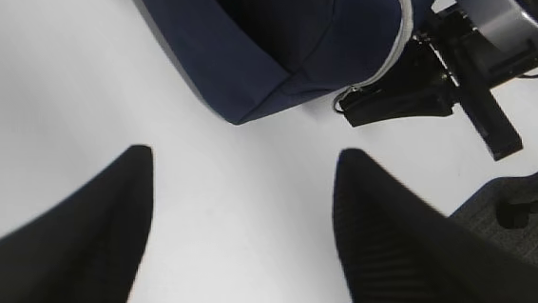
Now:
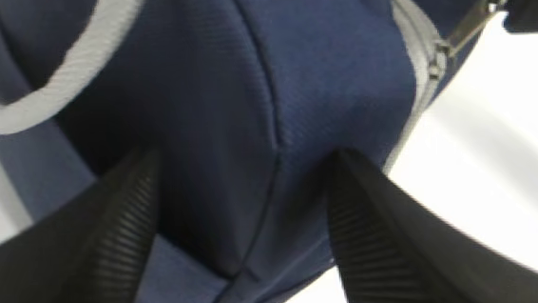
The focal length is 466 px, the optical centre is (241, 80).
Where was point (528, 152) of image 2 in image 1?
out of view
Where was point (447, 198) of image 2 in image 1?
hidden
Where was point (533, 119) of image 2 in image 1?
out of view
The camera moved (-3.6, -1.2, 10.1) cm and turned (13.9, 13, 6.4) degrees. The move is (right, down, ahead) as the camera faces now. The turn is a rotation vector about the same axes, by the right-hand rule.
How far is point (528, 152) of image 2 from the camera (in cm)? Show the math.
Same point in image 1: out of view, so can't triangulate
Estimated depth ≈ 45.0 cm
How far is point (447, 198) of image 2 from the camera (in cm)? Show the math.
Same point in image 1: hidden, so can't triangulate
Estimated depth ≈ 39.3 cm
